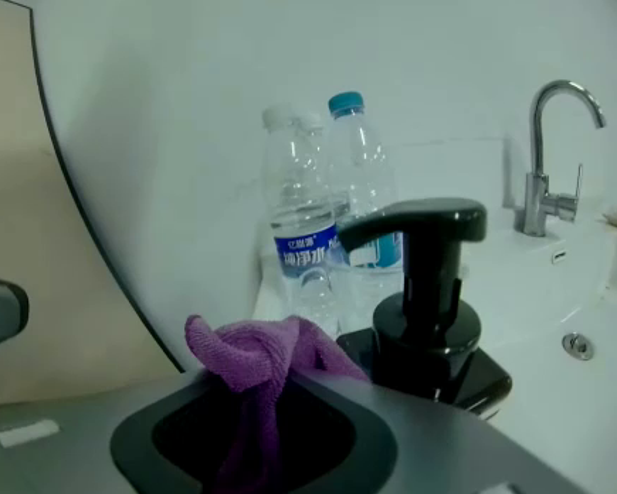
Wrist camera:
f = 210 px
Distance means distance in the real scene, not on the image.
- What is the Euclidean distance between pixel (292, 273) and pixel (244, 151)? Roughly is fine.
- 9 in
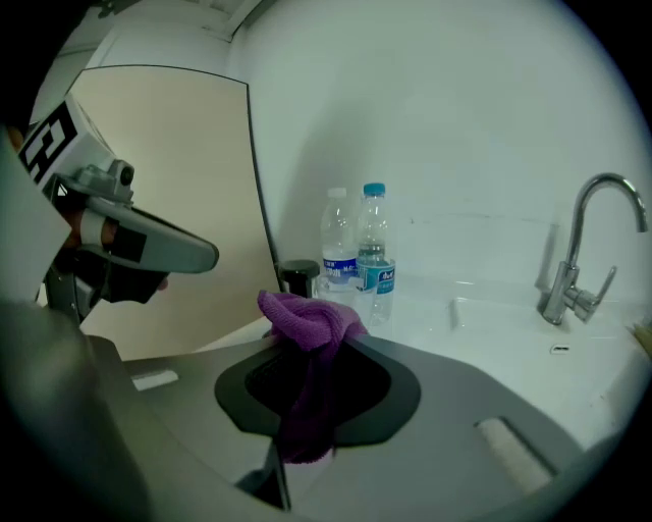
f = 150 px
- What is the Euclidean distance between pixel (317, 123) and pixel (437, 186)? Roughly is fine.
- 15 in
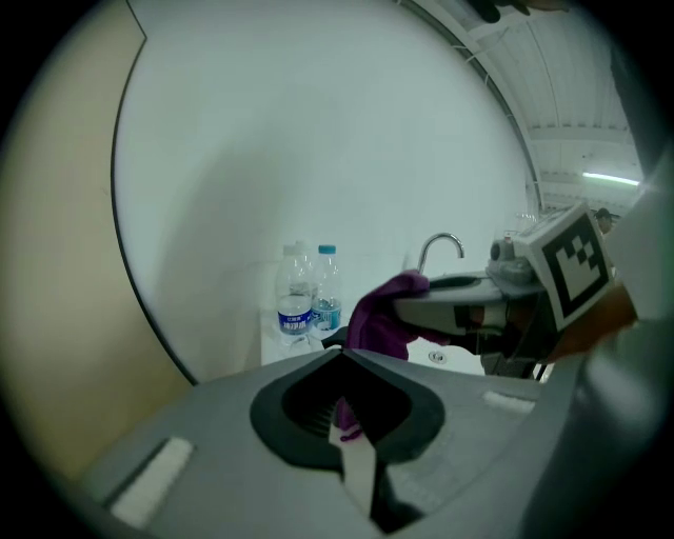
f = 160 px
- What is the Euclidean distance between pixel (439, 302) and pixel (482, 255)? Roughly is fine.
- 47 in
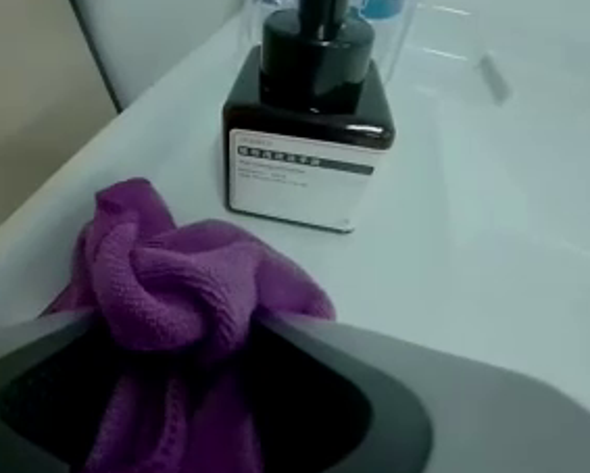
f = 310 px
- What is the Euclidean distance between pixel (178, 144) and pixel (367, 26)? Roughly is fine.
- 5 in
